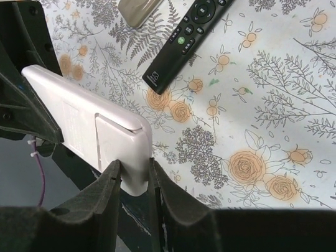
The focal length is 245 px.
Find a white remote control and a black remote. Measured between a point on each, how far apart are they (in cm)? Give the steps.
White remote control: pixel (94, 126), depth ≈ 15.1 cm
Black remote: pixel (193, 33), depth ≈ 29.1 cm
Gap in the image plane ≈ 14.9 cm
Depth gap = 29.1 - 15.1 = 14.0 cm
Distance = √(gap in the image plane² + depth gap²) = √(14.9² + 14.0²) = 20.4 cm
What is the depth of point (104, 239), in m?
0.08
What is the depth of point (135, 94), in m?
0.37
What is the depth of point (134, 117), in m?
0.13
